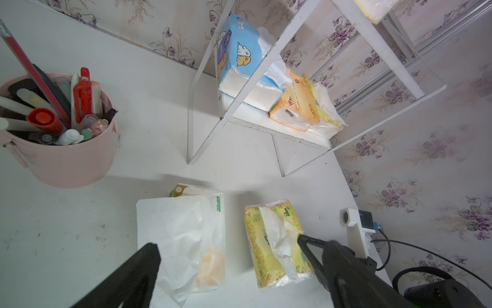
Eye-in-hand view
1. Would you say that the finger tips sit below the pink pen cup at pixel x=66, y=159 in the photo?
Yes
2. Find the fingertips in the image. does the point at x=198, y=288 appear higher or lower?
Lower
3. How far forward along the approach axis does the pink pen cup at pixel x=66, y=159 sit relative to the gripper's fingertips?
Approximately 10.3 centimeters
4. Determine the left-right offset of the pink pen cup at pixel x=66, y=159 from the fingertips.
19.4 centimeters left
